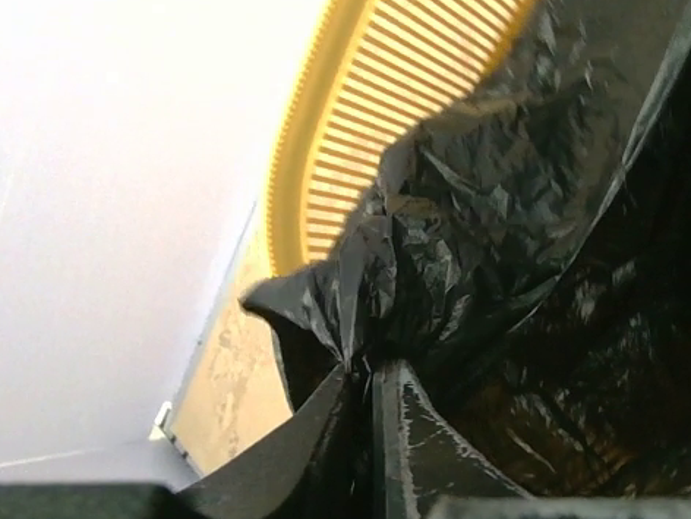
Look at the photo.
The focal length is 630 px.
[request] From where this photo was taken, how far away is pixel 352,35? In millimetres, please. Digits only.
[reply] 253
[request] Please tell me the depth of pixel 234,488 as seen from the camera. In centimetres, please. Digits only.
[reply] 7.9
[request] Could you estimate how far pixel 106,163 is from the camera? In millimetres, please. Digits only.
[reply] 620
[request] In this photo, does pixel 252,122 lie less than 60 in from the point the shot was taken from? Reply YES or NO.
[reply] YES
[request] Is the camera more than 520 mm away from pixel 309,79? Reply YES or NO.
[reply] NO
